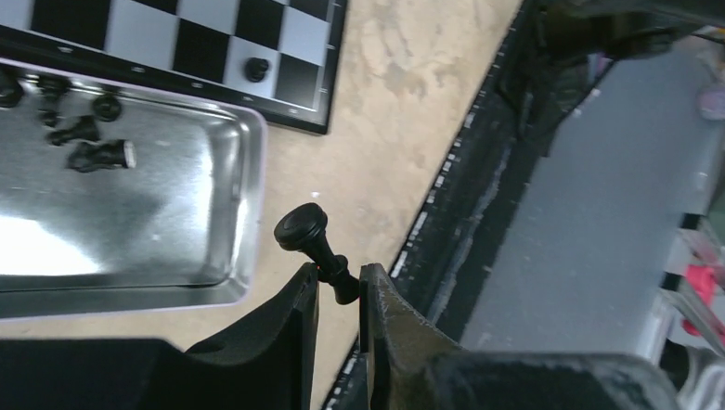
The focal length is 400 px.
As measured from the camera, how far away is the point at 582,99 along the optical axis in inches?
18.50

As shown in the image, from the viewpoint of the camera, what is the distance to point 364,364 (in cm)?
34.3

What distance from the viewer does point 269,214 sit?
0.952 ft

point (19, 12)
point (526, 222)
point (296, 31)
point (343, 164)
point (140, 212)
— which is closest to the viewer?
point (19, 12)

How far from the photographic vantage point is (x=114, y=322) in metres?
0.242

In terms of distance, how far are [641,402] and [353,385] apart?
1.109ft

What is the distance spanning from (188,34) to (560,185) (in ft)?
1.367

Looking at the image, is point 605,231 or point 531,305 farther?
point 605,231

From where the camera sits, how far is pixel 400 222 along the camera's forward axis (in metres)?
0.355

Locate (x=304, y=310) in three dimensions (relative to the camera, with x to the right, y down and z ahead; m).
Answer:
(-0.016, 0.028, 0.108)

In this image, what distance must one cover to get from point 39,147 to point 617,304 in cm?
67.3

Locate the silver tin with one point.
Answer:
(246,164)

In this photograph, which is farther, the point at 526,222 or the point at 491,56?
the point at 526,222

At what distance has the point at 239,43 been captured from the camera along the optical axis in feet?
0.826

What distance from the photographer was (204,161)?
26.0 centimetres

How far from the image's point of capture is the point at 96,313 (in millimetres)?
194

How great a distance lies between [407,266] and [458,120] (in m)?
0.148

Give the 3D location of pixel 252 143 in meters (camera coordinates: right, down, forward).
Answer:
(-0.068, -0.039, 0.250)
